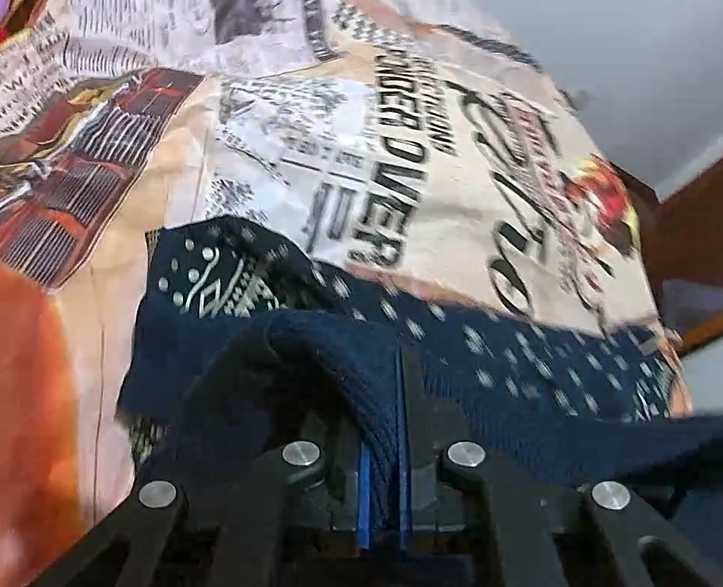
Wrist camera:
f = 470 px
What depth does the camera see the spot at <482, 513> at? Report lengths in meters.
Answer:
0.069
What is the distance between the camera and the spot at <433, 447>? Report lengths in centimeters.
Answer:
8.4
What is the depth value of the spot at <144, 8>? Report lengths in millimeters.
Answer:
354
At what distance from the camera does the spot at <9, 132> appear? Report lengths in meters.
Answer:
0.247
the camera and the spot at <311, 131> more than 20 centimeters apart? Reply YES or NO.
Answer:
YES
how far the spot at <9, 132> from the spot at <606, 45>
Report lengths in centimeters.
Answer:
181.2
